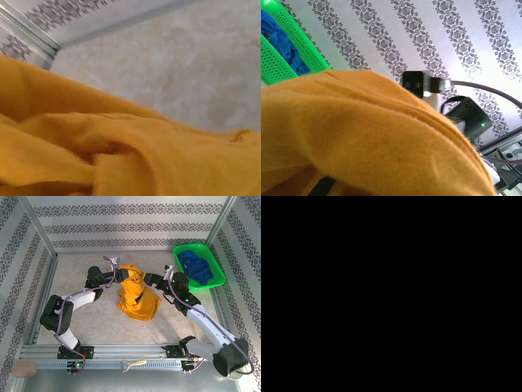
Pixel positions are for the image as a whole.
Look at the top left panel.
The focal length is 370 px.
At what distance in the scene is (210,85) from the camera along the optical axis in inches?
19.25

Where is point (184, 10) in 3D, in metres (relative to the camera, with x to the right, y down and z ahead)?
(0.087, -0.144, 0.620)

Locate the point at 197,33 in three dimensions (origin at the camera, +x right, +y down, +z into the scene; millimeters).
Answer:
(99, -96, 563)

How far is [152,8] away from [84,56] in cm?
17.2

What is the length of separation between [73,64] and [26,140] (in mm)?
671

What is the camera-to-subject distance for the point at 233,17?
530 millimetres

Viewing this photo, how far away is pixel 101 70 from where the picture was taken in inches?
27.32

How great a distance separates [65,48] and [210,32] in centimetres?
41.6

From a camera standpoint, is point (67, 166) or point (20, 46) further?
point (20, 46)

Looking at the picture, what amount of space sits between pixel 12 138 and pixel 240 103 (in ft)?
1.168

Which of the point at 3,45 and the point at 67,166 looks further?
the point at 3,45

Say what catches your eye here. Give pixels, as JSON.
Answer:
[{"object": "t-shirt", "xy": [110, 194]}]

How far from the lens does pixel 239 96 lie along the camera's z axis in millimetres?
447

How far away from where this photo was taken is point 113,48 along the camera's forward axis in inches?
27.86

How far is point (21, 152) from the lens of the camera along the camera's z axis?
0.411 ft

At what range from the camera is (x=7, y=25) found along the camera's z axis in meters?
0.860

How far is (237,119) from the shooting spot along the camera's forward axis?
1.416 ft
